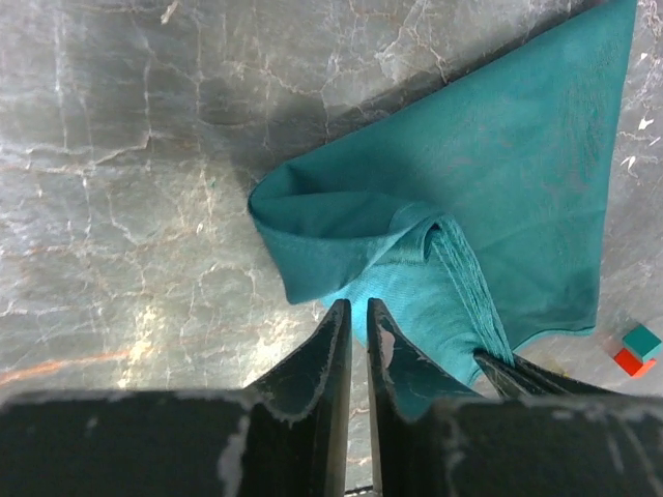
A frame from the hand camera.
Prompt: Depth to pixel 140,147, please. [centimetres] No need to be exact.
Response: 14cm from the camera.

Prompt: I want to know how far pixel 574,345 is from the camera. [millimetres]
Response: Close to 391mm.

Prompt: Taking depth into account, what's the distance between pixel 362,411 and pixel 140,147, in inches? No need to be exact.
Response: They're about 9in apart.

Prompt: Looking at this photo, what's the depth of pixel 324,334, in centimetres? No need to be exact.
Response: About 11cm.

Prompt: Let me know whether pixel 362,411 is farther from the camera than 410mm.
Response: no

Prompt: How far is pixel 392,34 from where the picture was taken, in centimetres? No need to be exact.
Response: 15cm, roughly.

